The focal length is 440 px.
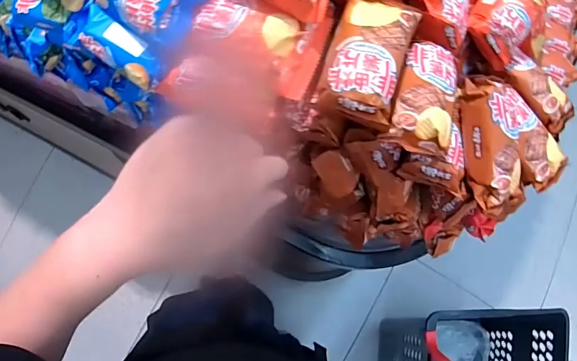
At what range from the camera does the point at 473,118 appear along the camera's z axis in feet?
1.106

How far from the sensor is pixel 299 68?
32.1 cm

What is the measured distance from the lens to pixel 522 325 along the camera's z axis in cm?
104.7

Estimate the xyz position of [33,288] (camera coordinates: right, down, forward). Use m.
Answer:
(-0.160, 0.065, 0.241)

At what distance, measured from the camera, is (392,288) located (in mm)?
1408

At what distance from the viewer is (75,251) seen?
24.0 cm

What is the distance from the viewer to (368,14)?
12.08 inches

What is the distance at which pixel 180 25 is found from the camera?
32.5 centimetres

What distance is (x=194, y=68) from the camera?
0.337 meters

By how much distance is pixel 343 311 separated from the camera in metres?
1.350

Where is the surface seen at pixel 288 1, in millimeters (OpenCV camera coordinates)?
(4, -127, 296)

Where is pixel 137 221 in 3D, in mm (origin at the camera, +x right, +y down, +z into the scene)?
(-83, 22, 233)
